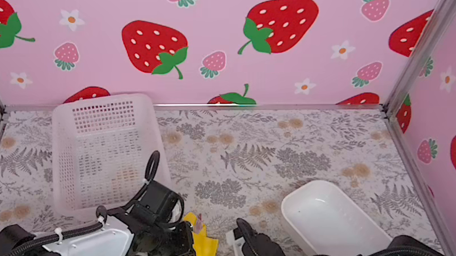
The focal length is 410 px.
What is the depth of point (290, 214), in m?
0.97
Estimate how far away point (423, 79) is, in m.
1.14
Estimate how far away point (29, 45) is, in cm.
111.2
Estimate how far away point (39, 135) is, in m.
1.18
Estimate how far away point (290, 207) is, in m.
0.97
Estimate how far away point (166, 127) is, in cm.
120.3
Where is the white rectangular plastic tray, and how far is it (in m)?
(315, 214), 1.007 m
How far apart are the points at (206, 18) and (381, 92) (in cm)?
59.5
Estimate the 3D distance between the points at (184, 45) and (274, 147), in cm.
37.5
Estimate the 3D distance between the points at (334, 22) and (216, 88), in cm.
36.0
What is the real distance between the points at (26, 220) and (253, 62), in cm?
73.3
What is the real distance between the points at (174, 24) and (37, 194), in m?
0.56
